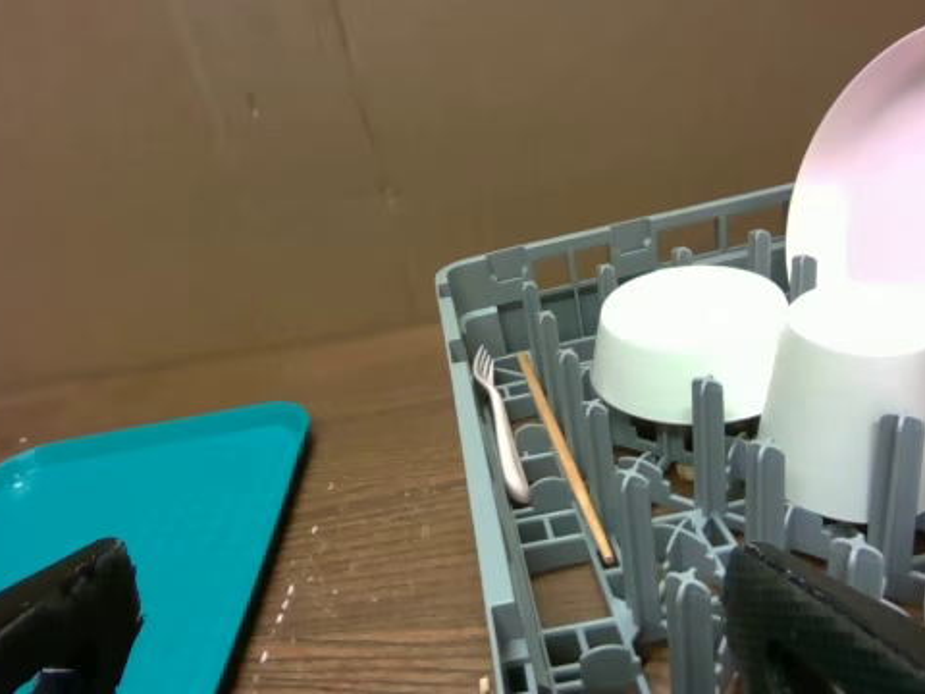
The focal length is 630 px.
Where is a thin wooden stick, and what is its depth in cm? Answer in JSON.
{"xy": [523, 357], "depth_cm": 49.1}
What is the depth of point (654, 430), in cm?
37.4
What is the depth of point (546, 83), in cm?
54.0
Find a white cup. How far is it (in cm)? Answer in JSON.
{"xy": [866, 346], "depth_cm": 24.4}
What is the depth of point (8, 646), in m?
0.067
